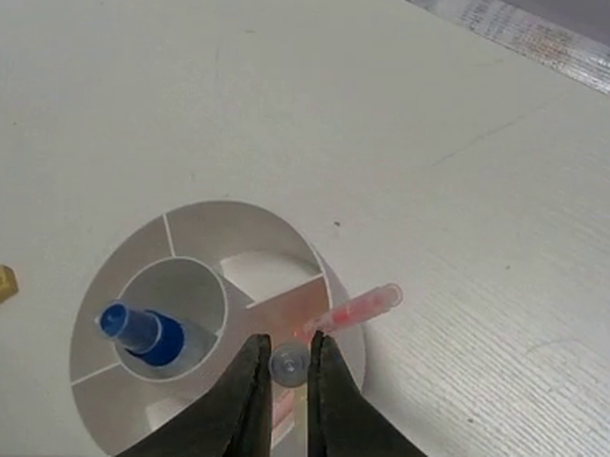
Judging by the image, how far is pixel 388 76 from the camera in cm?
46.7

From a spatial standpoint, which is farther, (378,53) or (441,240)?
(378,53)

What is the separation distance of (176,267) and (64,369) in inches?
7.58

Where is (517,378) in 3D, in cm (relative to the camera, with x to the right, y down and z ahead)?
(11.9, 8.4, 35.1)

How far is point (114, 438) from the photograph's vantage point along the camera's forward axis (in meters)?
0.33

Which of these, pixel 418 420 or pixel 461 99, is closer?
pixel 418 420

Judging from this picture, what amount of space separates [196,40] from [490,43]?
239 millimetres

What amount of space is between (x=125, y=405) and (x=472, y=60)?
319mm

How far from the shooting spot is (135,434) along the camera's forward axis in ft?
1.18

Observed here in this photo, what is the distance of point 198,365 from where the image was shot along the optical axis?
0.28 meters

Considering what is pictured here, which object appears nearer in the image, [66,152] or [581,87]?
[581,87]

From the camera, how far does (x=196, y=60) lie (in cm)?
53.7

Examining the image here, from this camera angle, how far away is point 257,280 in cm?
40.7

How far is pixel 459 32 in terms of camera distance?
46.2 centimetres

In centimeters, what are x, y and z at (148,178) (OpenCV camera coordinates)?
(-11.9, -3.7, 50.1)

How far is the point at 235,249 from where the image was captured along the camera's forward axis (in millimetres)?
404

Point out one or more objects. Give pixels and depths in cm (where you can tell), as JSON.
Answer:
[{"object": "pen", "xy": [290, 364]}, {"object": "tub", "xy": [239, 235], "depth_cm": 38.6}]

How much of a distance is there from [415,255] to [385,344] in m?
0.06
